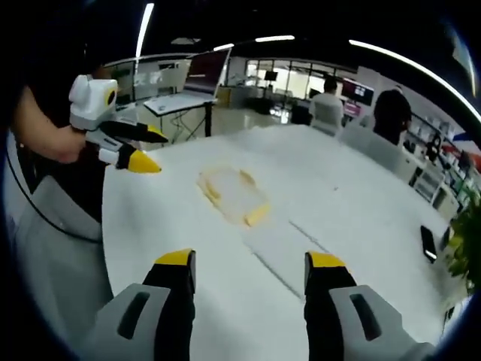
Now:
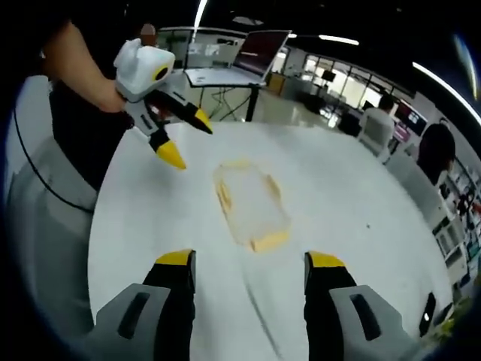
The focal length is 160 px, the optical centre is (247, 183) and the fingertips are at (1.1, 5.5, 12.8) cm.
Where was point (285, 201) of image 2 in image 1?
[261, 186]
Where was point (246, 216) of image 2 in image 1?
[233, 203]
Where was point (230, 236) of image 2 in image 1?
[226, 220]
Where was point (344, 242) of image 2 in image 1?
[319, 206]
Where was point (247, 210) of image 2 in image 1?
[233, 199]
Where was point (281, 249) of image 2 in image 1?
[268, 220]
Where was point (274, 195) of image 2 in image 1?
[250, 183]
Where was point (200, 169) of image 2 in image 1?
[183, 180]
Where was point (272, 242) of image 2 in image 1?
[260, 217]
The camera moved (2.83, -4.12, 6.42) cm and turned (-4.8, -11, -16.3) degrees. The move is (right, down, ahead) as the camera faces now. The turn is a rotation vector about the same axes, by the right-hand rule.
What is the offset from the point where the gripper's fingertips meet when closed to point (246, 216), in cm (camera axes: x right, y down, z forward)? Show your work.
In image 1: (233, 203)
Lens distortion: small
Corrected for the turn = (233, 203) rotated by (4.8, 11, 16.3) degrees = (260, 189)
Parallax in y = 189 - 216 = -27 px
Pixels from centre = 189 - 183 = 6 px
Depth = (focal length × move down - pixels from centre × move ahead) / parallax = (160 × (-4.12) - 6 × 6.42) / (-27) = (-659.2 - 38.52) / (-27) = -697.72 / (-27) = 25.8 cm
Right of the camera = (x - centre x) × depth / focal length = (246 - 247) × 25.8 / 160 = -0.2 cm
Down from the camera = (y - centre y) × depth / focal length = (216 - 183) × 25.8 / 160 = 5.3 cm
Offset = (right, down, depth) - fingertips = (-0.2, 5.3, 25.8) - (1.1, 5.5, 12.8) = (-1.3, -0.2, 13.0) cm
If I closed now, would that point be between the fingertips? no
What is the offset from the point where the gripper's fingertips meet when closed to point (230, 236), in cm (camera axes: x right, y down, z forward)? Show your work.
In image 1: (226, 220)
Lens distortion: small
Corrected for the turn = (226, 220) rotated by (4.8, 11, 16.3) degrees = (249, 203)
Parallax in y = 203 - 236 = -33 px
Pixels from centre = 203 - 183 = 20 px
Depth = (focal length × move down - pixels from centre × move ahead) / parallax = (160 × (-4.12) - 20 × 6.42) / (-33) = (-659.2 - 128.4) / (-33) = -787.6 / (-33) = 23.9 cm
Right of the camera ≈ -2.6 cm
Down from the camera ≈ 8.2 cm
Offset = (right, down, depth) - fingertips = (-2.6, 8.2, 23.9) - (1.1, 5.5, 12.8) = (-3.7, 2.7, 11.1) cm
If I closed now, would that point be between the fingertips? no
